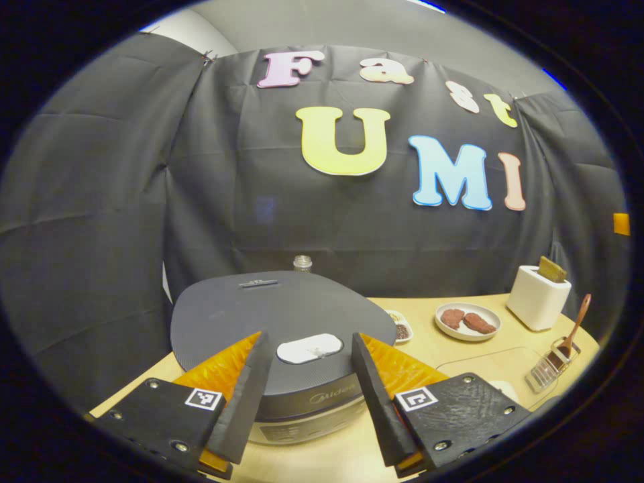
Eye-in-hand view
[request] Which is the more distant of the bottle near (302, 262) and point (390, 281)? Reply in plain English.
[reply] When the bottle near (302, 262) and point (390, 281) are compared by camera distance, the farther is point (390, 281).
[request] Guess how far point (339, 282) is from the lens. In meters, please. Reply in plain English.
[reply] In this image, the depth of point (339, 282) is roughly 0.753m.
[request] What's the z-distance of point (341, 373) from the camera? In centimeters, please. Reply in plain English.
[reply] The range from the camera to point (341, 373) is 12.0cm.
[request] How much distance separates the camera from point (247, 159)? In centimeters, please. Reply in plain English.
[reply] Point (247, 159) has a depth from the camera of 68.9cm.
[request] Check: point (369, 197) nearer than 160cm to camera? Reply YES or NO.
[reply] YES
